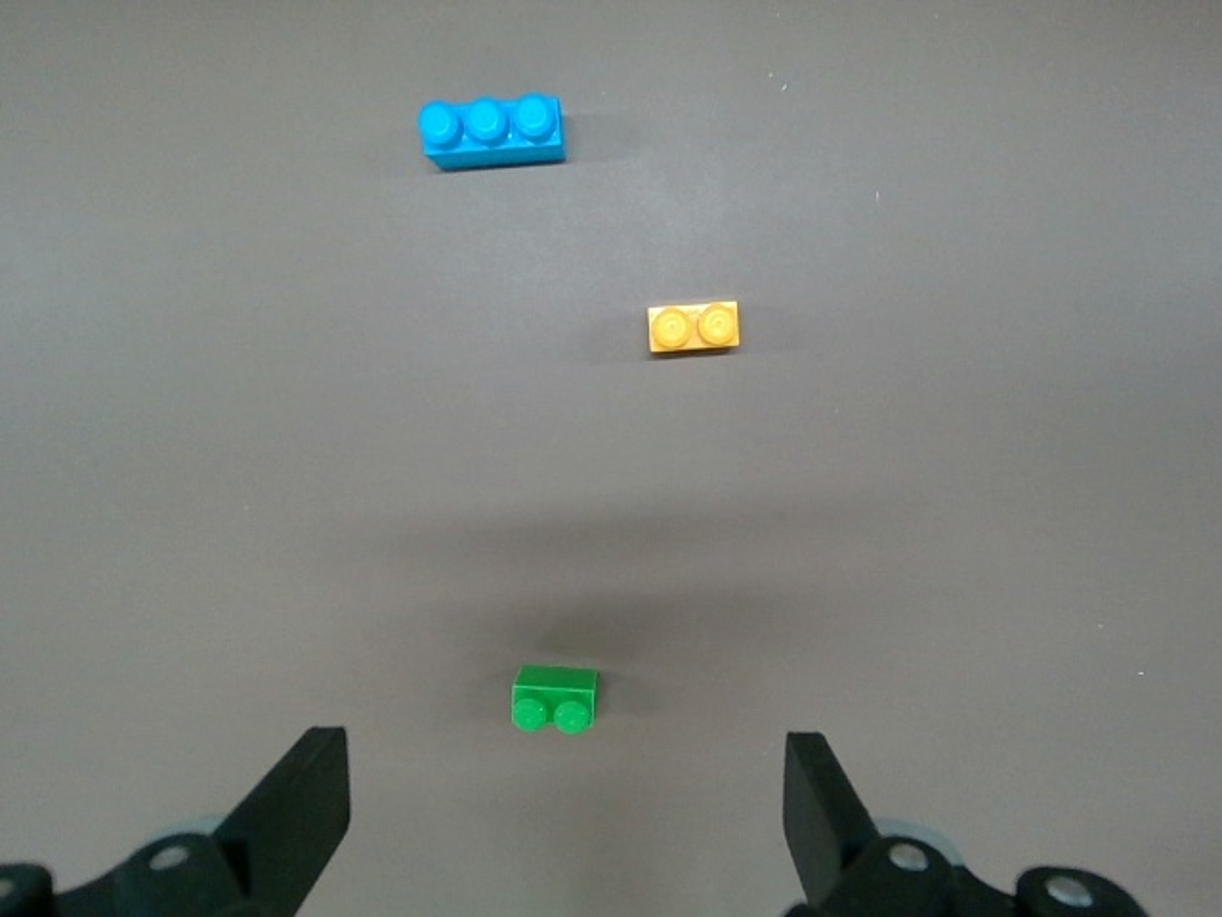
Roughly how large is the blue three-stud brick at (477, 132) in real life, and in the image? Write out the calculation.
Actual size ≈ 9.4 cm
Edge pixels: (421, 137), (562, 126)
Apparent size = √((562 - 421)² + (137 - 126)²) = 141 px
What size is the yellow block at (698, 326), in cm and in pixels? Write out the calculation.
Actual size ≈ 6.1 cm
Edge pixels: (650, 330), (738, 324)
Apparent size = √((738 - 650)² + (330 - 324)²) = 88 px
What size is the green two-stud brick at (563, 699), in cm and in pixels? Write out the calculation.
Actual size ≈ 6.3 cm
Edge pixels: (512, 697), (594, 701)
Apparent size = √((594 - 512)² + (701 - 697)²) = 82 px
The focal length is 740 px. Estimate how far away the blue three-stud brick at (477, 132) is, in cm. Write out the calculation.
Depth = focal length × actual size / apparent size = 740 × 9.4 / 141 = 49.3 cm
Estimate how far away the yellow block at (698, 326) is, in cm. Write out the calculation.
Depth = focal length × actual size / apparent size = 740 × 6.1 / 88 = 51.3 cm
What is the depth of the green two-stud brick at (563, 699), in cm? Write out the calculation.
Depth = focal length × actual size / apparent size = 740 × 6.3 / 82 = 56.9 cm
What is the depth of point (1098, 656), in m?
0.59
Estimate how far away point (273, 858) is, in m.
0.12
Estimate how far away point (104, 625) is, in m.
0.60
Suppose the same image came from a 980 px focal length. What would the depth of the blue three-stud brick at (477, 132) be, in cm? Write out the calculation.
Depth = focal length × actual size / apparent size = 980 × 9.4 / 141 = 65.3 cm
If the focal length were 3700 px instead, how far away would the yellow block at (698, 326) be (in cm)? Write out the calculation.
Depth = focal length × actual size / apparent size = 3700 × 6.1 / 88 = 256.5 cm
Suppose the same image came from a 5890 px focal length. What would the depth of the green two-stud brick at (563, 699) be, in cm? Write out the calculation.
Depth = focal length × actual size / apparent size = 5890 × 6.3 / 82 = 452.5 cm
